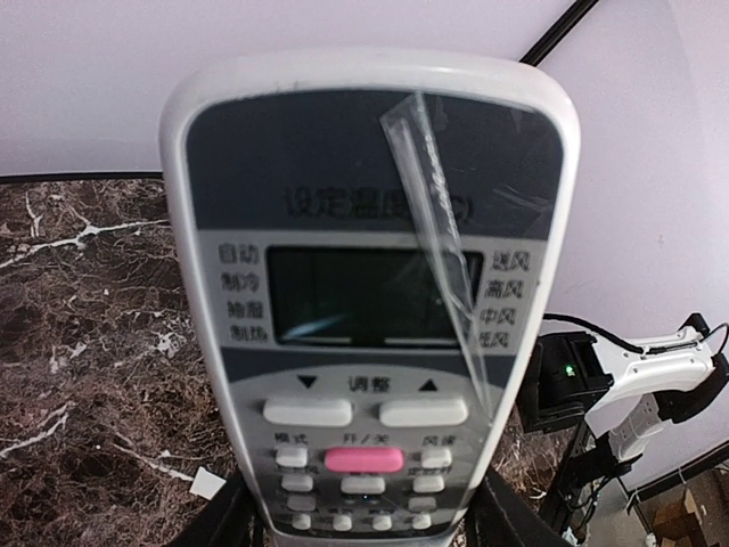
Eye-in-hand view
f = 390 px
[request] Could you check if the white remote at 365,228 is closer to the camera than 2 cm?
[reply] Nope
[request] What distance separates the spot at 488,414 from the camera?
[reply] 6 cm
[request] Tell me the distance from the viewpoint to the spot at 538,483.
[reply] 55 cm
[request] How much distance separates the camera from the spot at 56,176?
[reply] 37 cm
